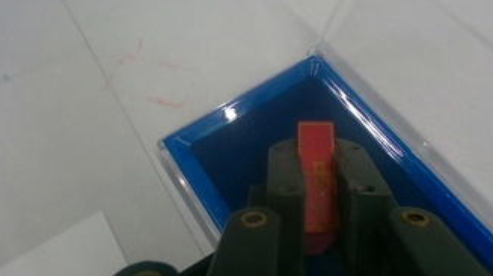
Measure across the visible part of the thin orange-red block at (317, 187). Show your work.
True size: about 4.1 cm
Endpoints: (316, 121), (318, 253)
Size in the image = sqrt((318 - 316)^2 + (253 - 121)^2) = 132 px
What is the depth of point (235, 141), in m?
0.137
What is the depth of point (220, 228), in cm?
12.1
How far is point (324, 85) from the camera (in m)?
0.151
